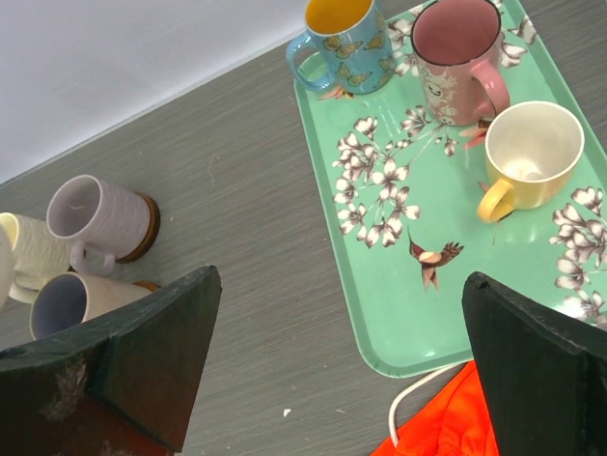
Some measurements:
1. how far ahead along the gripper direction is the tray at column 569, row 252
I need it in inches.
about 6.7 in
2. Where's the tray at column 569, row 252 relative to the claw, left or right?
right
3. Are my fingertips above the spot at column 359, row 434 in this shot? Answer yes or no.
yes
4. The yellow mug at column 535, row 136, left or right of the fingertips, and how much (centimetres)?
right 18.8 cm
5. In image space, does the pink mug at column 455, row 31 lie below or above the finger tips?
above
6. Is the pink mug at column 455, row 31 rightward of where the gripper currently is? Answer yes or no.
yes
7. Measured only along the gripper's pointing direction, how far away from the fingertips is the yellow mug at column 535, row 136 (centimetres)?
about 24.8 cm
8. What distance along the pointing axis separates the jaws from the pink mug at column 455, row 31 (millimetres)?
about 344 mm
